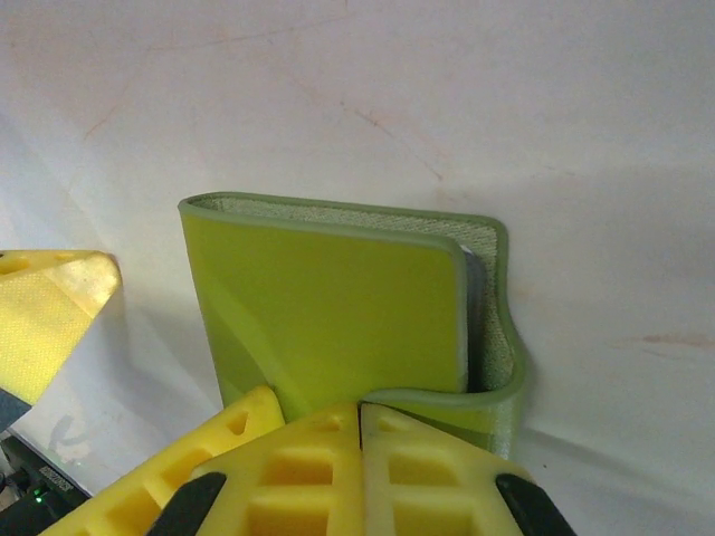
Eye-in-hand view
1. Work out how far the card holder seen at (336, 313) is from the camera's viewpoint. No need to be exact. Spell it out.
nine centimetres
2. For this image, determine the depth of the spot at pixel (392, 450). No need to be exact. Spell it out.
seven centimetres
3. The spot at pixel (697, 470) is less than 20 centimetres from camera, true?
yes
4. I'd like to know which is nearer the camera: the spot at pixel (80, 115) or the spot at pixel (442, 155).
the spot at pixel (442, 155)
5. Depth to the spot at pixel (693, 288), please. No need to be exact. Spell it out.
seven centimetres
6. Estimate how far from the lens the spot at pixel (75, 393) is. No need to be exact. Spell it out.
twenty-six centimetres
